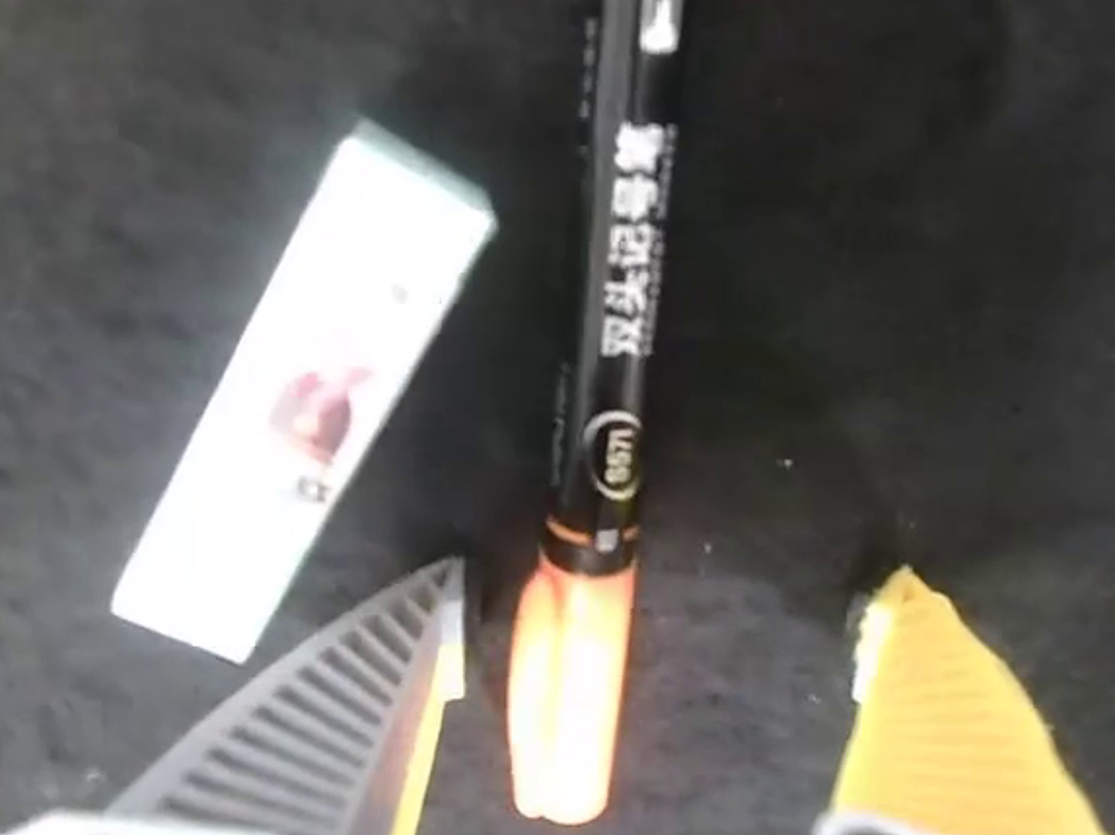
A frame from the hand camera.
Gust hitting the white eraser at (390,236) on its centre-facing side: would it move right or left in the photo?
left
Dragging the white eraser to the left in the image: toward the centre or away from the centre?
away from the centre
